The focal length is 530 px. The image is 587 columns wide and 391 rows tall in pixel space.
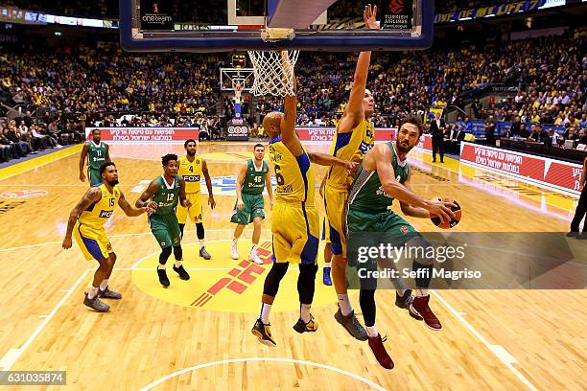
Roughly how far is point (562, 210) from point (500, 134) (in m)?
11.4

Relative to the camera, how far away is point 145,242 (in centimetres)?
1028

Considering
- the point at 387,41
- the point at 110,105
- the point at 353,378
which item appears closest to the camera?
the point at 387,41

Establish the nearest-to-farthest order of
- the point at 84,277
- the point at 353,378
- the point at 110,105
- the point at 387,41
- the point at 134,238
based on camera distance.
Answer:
the point at 387,41 < the point at 353,378 < the point at 84,277 < the point at 134,238 < the point at 110,105

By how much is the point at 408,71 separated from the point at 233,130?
46.7ft

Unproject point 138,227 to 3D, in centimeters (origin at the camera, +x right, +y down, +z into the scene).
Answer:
(-335, 69, 1155)

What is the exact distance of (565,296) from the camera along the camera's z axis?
7.83 metres

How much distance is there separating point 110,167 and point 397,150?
4.08 metres

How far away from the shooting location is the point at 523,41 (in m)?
31.8

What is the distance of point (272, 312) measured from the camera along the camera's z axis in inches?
277

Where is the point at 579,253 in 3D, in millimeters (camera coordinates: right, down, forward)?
(5281, 1070, 9852)

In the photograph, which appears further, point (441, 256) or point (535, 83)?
point (535, 83)

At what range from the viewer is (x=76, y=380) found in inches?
209

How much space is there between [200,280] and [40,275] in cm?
256

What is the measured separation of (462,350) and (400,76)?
33170 mm

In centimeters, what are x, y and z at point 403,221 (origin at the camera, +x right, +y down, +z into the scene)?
(99, 24, 479)

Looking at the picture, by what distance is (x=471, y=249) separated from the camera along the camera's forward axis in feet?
33.0

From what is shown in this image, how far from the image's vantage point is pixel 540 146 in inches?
711

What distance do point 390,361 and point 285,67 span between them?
305cm

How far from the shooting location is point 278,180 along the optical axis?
16.7 feet

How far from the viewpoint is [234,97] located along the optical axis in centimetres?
3138

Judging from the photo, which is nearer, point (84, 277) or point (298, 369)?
point (298, 369)

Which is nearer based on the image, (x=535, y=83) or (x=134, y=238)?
(x=134, y=238)
